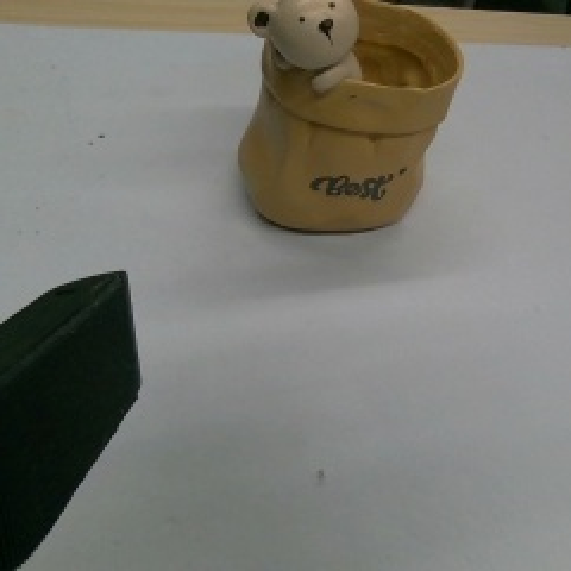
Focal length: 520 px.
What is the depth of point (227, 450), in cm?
17.1
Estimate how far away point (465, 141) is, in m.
0.304
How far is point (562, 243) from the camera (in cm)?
26.6
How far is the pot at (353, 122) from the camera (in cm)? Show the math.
Physical size ≈ 7.4 cm
Edge pixels: (256, 110), (441, 123)
Size in pixels = √((441 - 256)² + (123 - 110)²) = 185 px
Depth = focal length × physical size / size in pixels = 520 × 7.4 / 185 = 20.8 cm
